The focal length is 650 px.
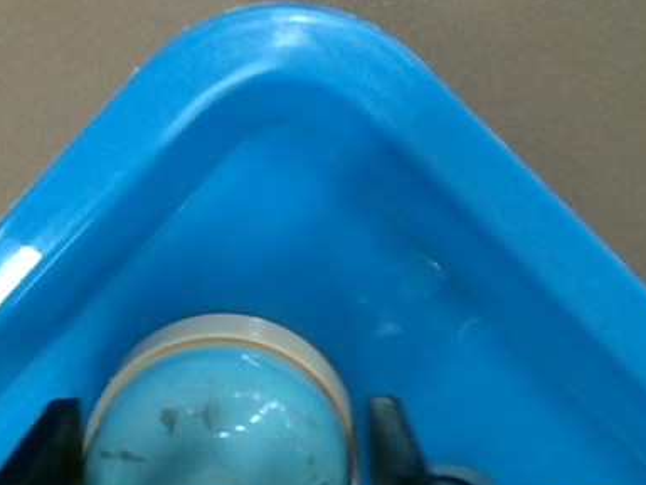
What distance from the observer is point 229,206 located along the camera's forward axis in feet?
0.512

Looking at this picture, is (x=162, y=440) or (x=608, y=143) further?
(x=608, y=143)

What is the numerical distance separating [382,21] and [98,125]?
0.239 ft

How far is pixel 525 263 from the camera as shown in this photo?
13.5 cm

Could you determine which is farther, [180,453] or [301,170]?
[301,170]

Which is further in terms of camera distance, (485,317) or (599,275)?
(485,317)

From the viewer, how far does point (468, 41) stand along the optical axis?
15.5 cm

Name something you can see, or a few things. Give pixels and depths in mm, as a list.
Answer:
- bell [219,440]: 128 mm

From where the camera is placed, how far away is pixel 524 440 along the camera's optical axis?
17.3cm

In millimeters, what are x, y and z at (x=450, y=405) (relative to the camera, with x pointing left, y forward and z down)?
(-31, 170, 40)

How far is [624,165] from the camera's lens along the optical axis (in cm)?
16.4

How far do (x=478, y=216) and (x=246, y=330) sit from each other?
2.30 inches

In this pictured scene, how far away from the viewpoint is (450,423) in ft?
0.561

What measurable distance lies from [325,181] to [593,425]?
0.091 meters

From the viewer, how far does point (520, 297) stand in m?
0.149

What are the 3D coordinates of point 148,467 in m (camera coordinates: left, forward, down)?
(0.034, 0.128, 0.043)

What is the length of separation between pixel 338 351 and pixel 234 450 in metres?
0.045

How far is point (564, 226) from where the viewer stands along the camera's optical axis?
0.133 metres
